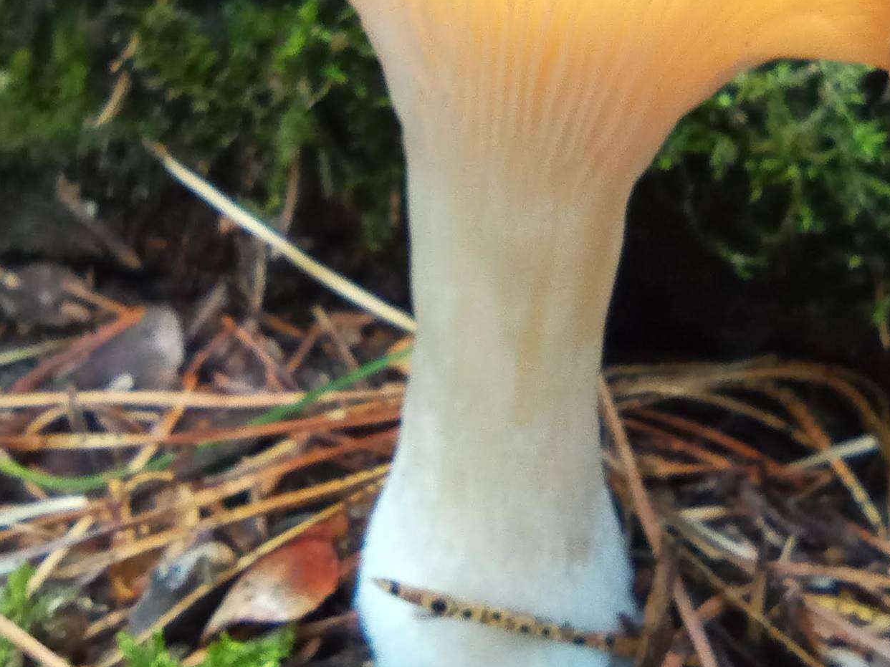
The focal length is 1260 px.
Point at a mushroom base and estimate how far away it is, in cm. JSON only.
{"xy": [489, 647], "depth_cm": 9.9}
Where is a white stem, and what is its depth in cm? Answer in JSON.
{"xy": [499, 443], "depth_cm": 9.8}
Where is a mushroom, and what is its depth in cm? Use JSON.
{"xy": [562, 105], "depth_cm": 8.7}
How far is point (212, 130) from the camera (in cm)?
13.1
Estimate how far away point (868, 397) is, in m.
0.132
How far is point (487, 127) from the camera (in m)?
0.089
